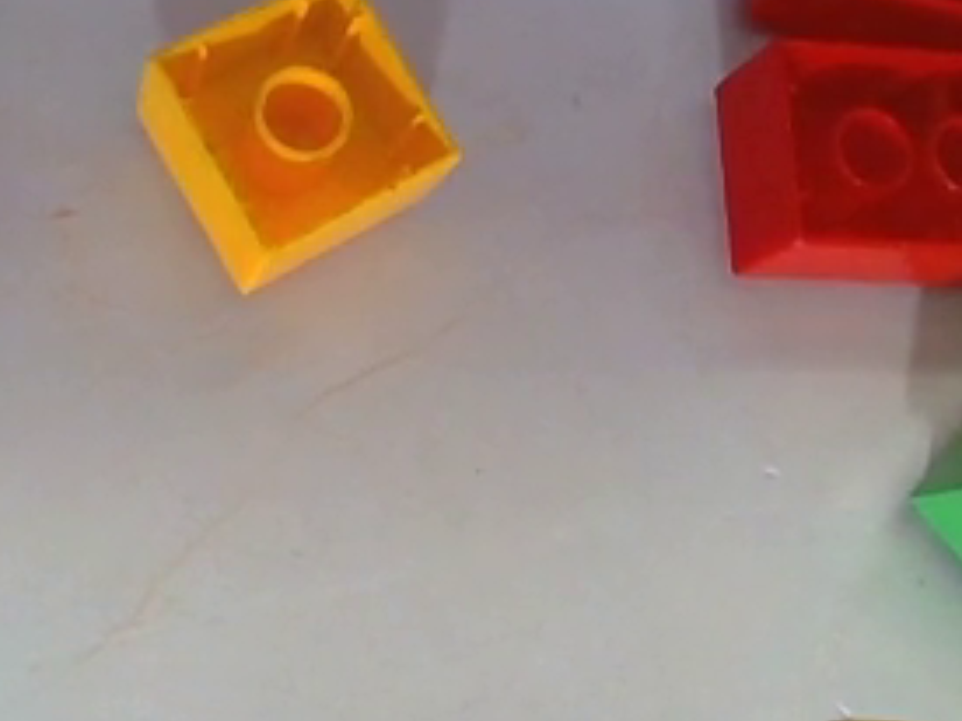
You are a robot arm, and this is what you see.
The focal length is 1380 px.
Which way does the yellow brick at column 292, row 127 need to move, left or right, to be horizontally centred in the photo? Answer: Right
From what you can see, is the yellow brick at column 292, row 127 too wide to fit between fingers opened to 2 centimetres? Answer: Yes
